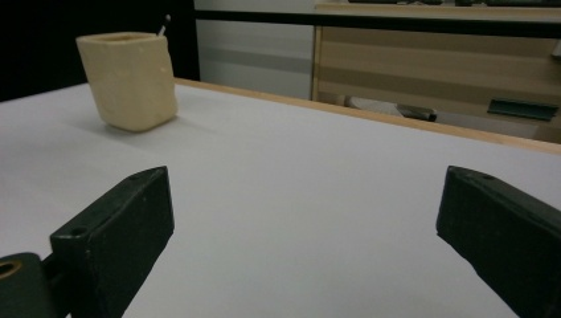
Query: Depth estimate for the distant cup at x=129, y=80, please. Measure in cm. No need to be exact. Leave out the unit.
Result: 33
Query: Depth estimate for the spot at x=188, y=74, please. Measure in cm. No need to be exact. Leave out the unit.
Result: 151
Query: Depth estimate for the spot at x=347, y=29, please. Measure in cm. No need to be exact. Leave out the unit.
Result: 136
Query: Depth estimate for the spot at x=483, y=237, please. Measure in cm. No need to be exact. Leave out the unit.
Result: 8
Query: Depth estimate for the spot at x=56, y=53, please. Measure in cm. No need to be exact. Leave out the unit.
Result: 94
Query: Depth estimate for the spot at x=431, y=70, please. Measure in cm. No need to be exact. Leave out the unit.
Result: 127
